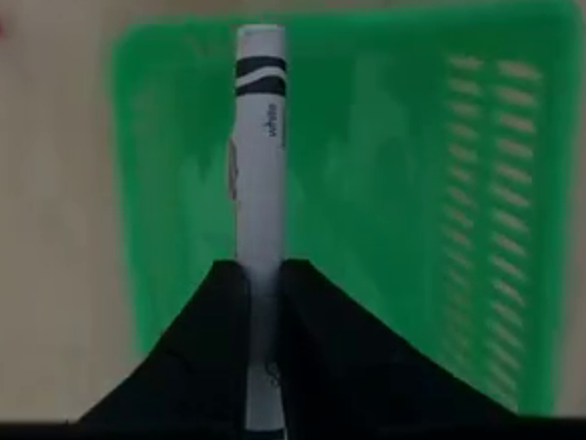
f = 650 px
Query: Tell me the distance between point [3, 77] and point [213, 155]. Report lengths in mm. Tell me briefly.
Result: Measured point to point, point [3, 77] and point [213, 155] are 72 mm apart.
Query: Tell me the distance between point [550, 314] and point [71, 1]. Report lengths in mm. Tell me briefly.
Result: Measured point to point, point [550, 314] and point [71, 1] are 167 mm apart.
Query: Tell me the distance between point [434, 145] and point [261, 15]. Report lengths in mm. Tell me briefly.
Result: Measured point to point, point [434, 145] and point [261, 15] are 72 mm apart.
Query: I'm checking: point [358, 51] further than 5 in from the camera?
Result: Yes.
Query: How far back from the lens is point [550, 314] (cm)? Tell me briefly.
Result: The camera is separated from point [550, 314] by 19.1 cm.
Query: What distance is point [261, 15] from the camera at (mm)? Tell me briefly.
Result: The distance from the camera to point [261, 15] is 201 mm.
